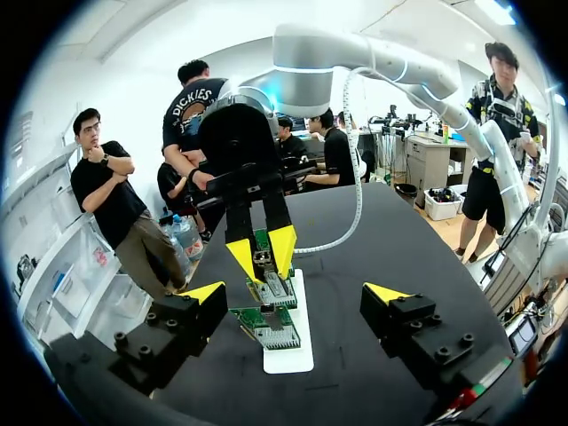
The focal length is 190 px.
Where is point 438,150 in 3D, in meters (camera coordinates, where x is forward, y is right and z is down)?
(1.402, 1.505, -0.688)

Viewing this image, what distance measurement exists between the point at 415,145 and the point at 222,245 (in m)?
2.017

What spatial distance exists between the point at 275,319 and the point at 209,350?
0.210m

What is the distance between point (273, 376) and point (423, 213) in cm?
206.9

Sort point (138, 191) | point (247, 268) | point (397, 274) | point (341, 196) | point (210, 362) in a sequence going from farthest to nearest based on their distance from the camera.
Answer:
point (138, 191) → point (341, 196) → point (397, 274) → point (210, 362) → point (247, 268)

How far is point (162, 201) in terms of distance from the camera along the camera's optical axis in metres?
1.940

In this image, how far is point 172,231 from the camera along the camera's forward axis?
151.6 cm

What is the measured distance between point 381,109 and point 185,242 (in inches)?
121.64

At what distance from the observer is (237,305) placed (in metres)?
0.350

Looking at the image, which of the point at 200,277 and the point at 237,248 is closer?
the point at 237,248

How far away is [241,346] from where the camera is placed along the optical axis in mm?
267

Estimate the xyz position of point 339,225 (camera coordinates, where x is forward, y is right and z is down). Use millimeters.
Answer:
(532, 135, 25)

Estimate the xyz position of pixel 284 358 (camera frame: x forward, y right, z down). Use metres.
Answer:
(0.240, -0.014, 0.229)

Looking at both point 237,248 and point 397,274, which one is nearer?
point 237,248

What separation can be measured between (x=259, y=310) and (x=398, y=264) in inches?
12.97

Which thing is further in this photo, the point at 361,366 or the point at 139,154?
the point at 139,154

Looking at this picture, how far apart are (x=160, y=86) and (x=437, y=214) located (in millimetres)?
3957

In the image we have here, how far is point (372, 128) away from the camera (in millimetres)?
2247

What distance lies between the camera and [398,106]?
2157mm

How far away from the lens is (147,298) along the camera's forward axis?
108.6cm

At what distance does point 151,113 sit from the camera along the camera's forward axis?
1.664 meters

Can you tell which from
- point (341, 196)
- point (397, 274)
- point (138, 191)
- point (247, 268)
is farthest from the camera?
point (138, 191)

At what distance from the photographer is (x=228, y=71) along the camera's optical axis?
2195 mm
